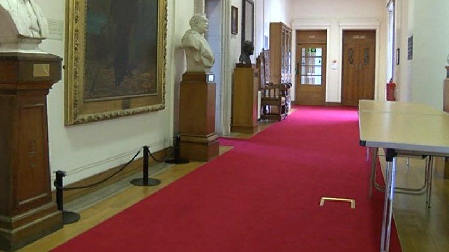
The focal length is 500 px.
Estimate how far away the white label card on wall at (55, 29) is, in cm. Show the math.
Endpoints: (55, 19), (55, 40)
True size ≈ 17.4 cm
Size in the image = 40 − 19 = 21 px
Depth = focal length × true size / size in the image = 500 × 17.4 / 21 = 414.3 cm
